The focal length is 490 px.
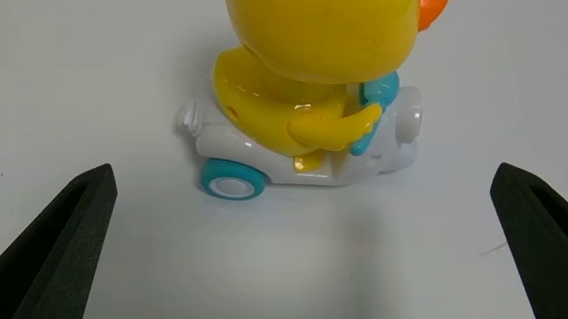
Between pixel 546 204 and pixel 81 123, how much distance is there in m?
0.18

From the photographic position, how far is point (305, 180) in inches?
7.42

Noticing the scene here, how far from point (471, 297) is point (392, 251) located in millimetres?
34

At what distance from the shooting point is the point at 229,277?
0.599 ft

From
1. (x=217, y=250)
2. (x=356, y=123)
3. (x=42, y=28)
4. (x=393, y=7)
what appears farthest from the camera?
(x=42, y=28)

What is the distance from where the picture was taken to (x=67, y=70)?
8.72 inches

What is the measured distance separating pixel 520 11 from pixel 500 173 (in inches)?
7.21

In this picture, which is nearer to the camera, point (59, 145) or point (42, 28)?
point (59, 145)

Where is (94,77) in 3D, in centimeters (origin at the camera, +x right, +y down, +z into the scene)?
(-8.6, -3.7, 22.1)

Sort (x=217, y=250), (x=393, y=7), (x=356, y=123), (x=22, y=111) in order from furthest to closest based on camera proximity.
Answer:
1. (x=22, y=111)
2. (x=217, y=250)
3. (x=356, y=123)
4. (x=393, y=7)

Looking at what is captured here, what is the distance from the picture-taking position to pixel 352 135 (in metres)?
0.16

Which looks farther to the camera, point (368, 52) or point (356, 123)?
point (356, 123)

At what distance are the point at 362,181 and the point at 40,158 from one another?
5.27 inches

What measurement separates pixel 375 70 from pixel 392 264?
0.09 metres

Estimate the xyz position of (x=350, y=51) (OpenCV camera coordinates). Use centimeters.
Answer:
(1.6, -2.6, 12.4)

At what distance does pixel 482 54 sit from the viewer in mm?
248

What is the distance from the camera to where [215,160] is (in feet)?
0.59

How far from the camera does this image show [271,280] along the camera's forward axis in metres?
0.18

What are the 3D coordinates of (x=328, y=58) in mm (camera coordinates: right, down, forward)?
(11, -25, 126)

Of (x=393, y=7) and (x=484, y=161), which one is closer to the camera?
(x=393, y=7)

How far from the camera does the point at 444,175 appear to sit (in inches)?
8.39

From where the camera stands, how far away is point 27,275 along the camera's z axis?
0.272ft

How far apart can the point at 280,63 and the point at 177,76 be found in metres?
0.11
